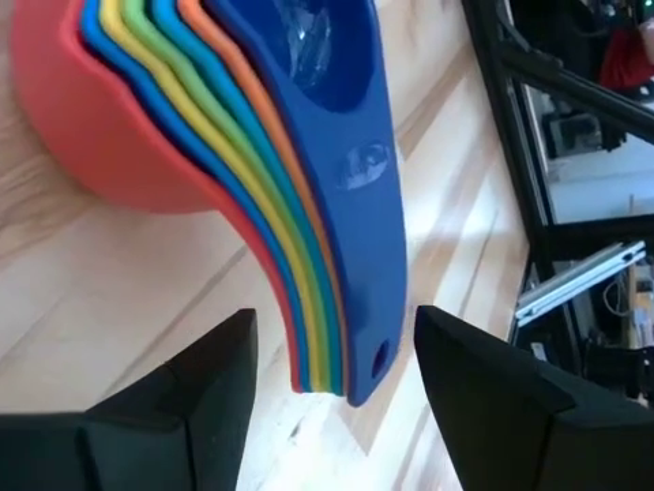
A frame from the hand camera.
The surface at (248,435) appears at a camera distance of 16.4 centimetres.
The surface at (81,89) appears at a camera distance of 8.6 centimetres.
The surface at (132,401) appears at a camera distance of 5.9 centimetres.
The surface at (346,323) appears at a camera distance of 10.6 centimetres.
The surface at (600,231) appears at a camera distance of 49.2 centimetres.
